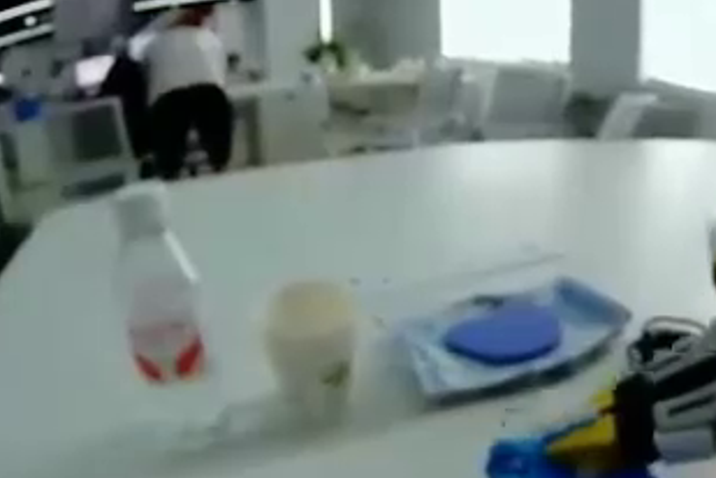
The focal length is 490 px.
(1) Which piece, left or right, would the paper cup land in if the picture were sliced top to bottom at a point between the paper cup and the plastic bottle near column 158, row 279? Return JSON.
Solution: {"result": "right"}
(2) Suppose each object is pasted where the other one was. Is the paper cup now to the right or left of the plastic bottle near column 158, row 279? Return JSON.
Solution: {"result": "left"}
